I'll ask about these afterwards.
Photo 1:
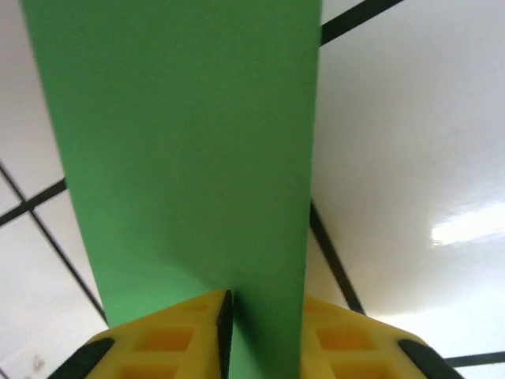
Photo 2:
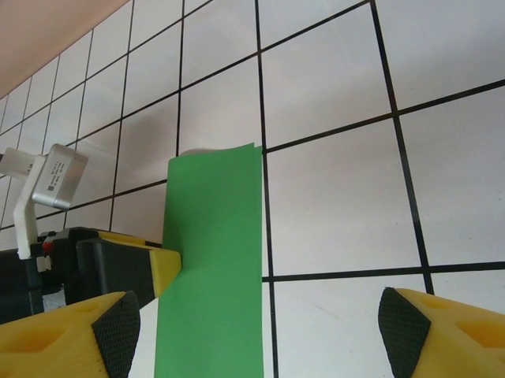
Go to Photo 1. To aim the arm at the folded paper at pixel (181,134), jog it 2.0 centimeters left and 4.9 centimeters up.
